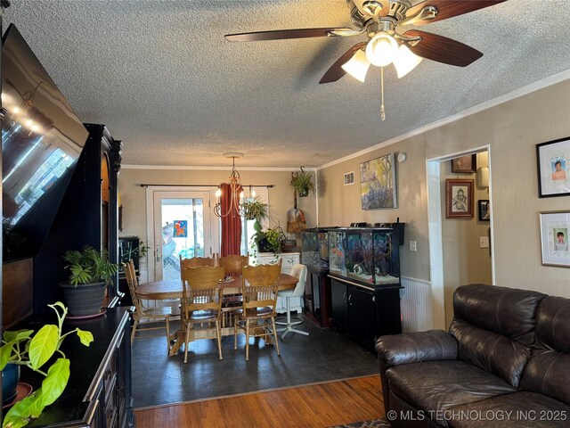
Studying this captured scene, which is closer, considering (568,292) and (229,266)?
(568,292)

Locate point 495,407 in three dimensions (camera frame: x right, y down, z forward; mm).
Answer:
(1124, 1029, 1917)

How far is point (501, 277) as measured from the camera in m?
3.00

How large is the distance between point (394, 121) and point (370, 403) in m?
2.61

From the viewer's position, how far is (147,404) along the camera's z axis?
2938mm

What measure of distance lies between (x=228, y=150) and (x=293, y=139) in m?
1.00

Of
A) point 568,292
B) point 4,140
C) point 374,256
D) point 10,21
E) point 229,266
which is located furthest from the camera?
point 229,266

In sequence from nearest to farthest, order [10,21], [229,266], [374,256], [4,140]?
[4,140], [10,21], [374,256], [229,266]

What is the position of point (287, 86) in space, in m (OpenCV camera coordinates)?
(0.02, -0.93, 2.60)

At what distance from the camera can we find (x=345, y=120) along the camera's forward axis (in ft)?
11.6

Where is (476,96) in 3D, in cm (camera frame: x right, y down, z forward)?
(158, -97, 296)

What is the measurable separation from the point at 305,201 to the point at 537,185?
4.22m

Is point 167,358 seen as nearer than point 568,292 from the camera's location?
No

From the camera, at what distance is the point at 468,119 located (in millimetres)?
3336

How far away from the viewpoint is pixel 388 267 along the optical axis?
3.98 metres

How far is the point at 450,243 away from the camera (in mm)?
3898

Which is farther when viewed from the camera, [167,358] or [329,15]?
[167,358]

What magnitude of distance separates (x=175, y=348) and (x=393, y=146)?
11.5 ft

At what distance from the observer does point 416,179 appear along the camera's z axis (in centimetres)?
407

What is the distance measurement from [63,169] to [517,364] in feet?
9.41

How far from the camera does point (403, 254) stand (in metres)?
4.28

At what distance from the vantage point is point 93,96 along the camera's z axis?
274cm

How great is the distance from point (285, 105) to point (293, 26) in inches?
47.7
